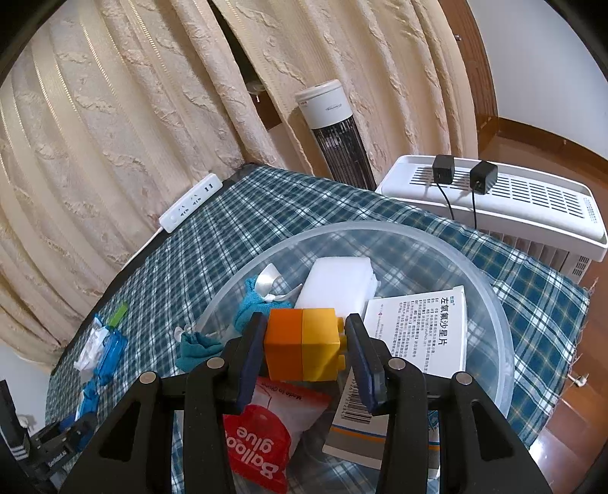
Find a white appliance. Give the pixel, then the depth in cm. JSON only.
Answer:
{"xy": [494, 201], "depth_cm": 31.4}

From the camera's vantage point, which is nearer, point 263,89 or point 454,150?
point 263,89

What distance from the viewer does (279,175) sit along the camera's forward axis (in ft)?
1.368

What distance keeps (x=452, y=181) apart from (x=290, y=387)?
0.467 m

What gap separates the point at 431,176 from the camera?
1.421 feet

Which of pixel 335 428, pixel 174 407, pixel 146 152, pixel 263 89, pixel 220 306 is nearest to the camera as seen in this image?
pixel 174 407

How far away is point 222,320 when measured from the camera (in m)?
0.194

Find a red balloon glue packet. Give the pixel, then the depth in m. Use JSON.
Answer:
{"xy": [262, 437], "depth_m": 0.106}

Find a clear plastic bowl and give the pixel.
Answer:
(487,290)

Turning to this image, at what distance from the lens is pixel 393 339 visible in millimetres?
117

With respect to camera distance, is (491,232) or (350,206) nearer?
(350,206)

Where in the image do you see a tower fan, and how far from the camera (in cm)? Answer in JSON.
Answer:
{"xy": [334, 129], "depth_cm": 50.2}

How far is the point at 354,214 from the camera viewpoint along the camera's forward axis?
0.795 feet

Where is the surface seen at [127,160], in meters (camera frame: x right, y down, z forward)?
(-0.422, -0.232, 0.401)

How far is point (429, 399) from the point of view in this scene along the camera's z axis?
61mm

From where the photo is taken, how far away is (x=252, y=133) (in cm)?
48.3

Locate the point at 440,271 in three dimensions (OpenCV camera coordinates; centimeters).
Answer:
(9.0, 0.9, 13.6)

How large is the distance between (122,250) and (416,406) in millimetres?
682

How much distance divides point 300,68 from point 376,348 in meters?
0.671

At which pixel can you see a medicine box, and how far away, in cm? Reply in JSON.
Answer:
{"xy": [426, 327], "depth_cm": 10.8}

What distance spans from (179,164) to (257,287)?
485mm

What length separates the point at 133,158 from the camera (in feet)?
1.344

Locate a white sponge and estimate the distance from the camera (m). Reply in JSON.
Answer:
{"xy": [338, 279], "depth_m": 0.158}
